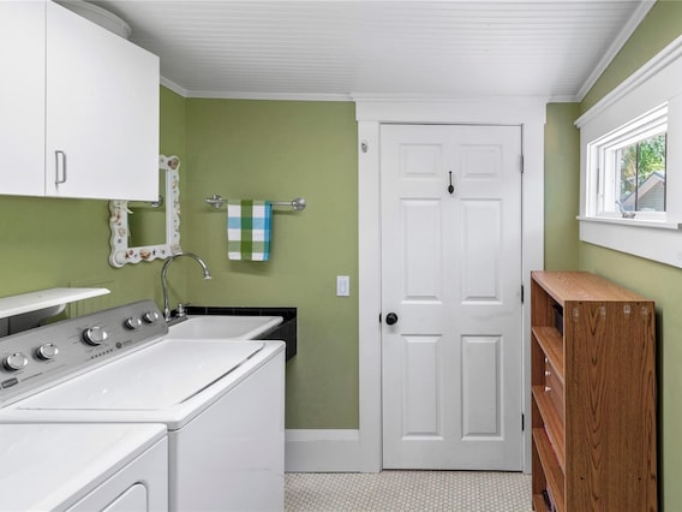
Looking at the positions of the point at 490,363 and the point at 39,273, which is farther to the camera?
the point at 490,363

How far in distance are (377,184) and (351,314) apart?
29.5 inches

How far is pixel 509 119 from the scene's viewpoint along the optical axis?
3.14 metres

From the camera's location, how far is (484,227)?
3183 mm

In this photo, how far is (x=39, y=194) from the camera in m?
1.62

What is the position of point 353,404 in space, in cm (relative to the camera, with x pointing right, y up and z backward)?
(7, -85, -324)

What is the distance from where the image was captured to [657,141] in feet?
7.35

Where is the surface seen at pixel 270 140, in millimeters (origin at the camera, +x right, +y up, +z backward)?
(-398, 656, -3198)

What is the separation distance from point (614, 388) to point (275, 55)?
1927 millimetres

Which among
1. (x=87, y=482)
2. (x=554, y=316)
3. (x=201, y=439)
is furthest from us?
(x=554, y=316)

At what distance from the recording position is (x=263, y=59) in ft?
8.56

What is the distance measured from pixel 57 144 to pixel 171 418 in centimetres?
88

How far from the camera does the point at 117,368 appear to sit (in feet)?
6.29

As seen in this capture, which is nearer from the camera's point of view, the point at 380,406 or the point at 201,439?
the point at 201,439

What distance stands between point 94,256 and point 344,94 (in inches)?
63.0

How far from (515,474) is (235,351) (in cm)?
193

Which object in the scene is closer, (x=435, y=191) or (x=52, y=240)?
(x=52, y=240)

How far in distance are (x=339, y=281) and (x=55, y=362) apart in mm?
1726

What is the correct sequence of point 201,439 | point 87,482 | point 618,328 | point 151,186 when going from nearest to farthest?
1. point 87,482
2. point 201,439
3. point 618,328
4. point 151,186

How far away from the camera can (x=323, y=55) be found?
256cm

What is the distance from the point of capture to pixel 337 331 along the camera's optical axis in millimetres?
3228

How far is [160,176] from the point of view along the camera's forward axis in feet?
9.66

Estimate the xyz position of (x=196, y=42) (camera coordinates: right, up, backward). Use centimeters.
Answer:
(-61, 90, -239)
